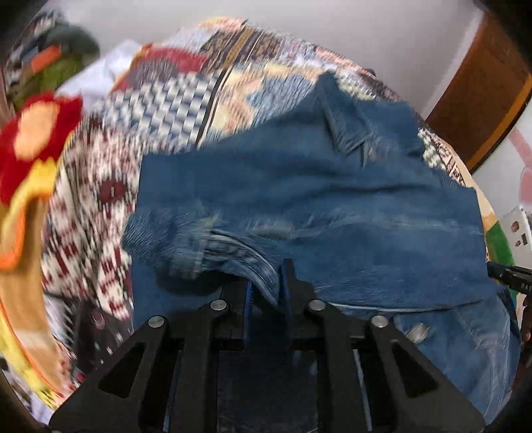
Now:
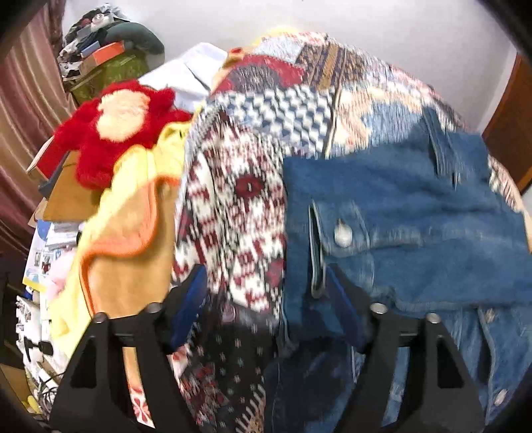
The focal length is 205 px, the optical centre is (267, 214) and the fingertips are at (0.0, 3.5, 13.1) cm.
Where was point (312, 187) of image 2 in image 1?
[161, 185]
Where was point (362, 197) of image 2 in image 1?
[218, 188]
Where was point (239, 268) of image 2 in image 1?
[103, 275]
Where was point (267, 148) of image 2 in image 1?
[134, 147]
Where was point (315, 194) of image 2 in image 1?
[163, 192]
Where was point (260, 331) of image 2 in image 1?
[124, 339]
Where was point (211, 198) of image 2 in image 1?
[69, 209]
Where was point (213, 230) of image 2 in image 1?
[72, 241]
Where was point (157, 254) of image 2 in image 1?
[32, 266]
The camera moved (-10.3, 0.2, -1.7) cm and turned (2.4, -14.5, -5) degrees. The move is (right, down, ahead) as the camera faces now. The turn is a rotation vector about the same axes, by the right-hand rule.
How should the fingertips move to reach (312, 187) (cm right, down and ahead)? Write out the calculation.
Match in image 1: (161, 185)
Lens distortion: too large to triangulate
Depth by eye ≈ 22.4 cm
Right of the camera ≈ 5.1 cm
Down from the camera ≈ -3.0 cm
From the fingertips = (right, down, depth) − fingertips = (5.1, -3.0, 22.4) − (0.0, 3.5, 13.1) = (5.1, -6.5, 9.3) cm
Would the fingertips close on that exact spot? no
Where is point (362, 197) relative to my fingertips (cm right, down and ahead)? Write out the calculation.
Match in image 1: (218, 188)
Lens distortion: too large to triangulate
Depth by eye ≈ 21.1 cm
Right of the camera ≈ 10.6 cm
Down from the camera ≈ -1.9 cm
From the fingertips = (right, down, depth) − fingertips = (10.6, -1.9, 21.1) − (0.0, 3.5, 13.1) = (10.6, -5.4, 8.0) cm
Would the fingertips close on that exact spot? no
